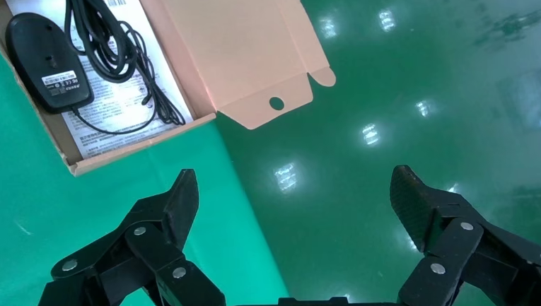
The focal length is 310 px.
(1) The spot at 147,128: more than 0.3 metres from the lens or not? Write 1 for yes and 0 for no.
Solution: 1
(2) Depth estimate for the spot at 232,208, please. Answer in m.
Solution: 0.453 metres
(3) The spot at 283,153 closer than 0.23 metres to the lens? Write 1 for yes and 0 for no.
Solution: 0
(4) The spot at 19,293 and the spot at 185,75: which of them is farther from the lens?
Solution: the spot at 185,75
